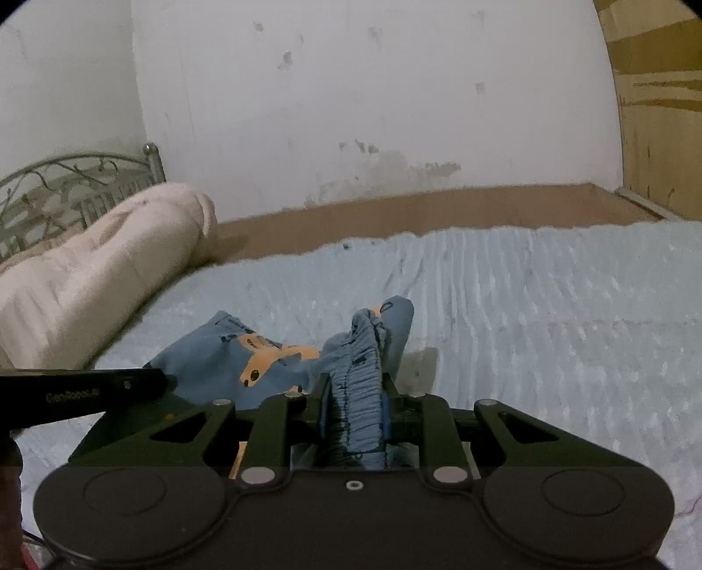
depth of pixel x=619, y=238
Approximately 40.5 centimetres.

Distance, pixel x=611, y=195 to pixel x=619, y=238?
Somewhere around 66.8 centimetres.

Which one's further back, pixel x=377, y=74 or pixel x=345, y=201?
Pixel x=345, y=201.

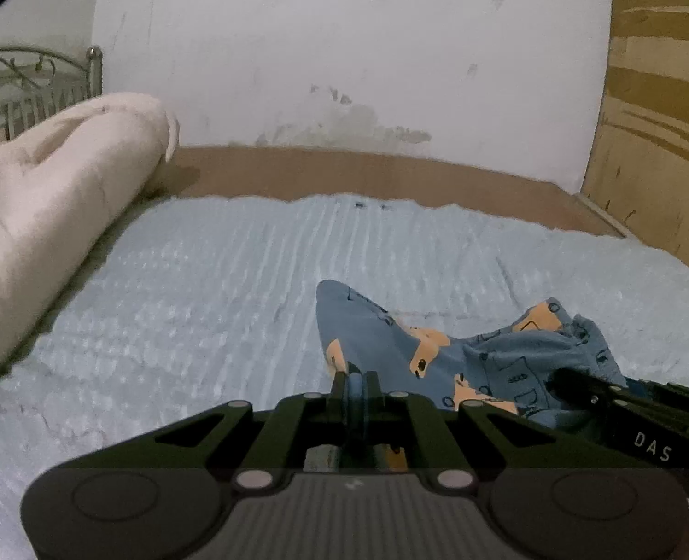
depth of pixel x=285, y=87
Approximately 119.5 centimetres.

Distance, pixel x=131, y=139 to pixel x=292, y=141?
Somewhere around 85.9 centimetres.

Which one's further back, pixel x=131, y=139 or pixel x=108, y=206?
Pixel x=131, y=139.

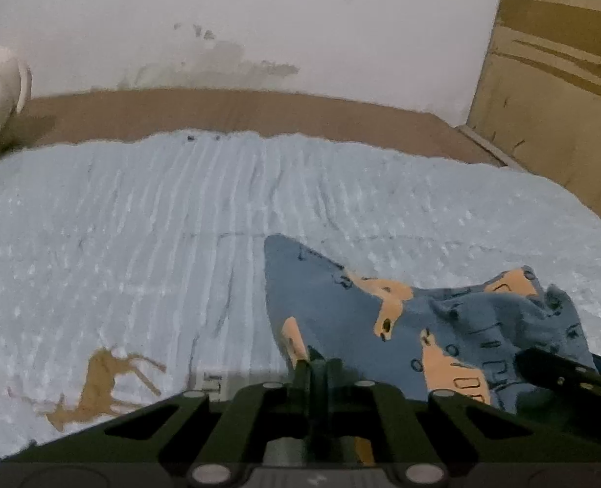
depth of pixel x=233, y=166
Approximately 50.7 centimetres.

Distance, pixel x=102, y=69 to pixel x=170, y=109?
Somewhere around 56.1 centimetres.

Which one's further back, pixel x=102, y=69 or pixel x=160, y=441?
Pixel x=102, y=69.

